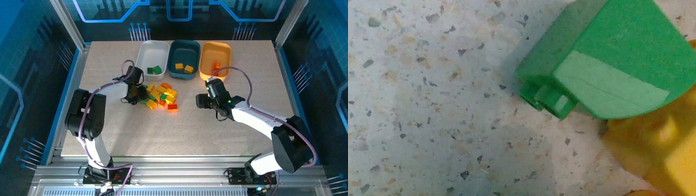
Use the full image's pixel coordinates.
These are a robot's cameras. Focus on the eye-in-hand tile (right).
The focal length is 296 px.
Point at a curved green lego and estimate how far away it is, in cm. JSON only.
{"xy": [613, 50], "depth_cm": 6.5}
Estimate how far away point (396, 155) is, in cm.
9.0
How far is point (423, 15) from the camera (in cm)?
8.4
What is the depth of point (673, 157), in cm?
7.5
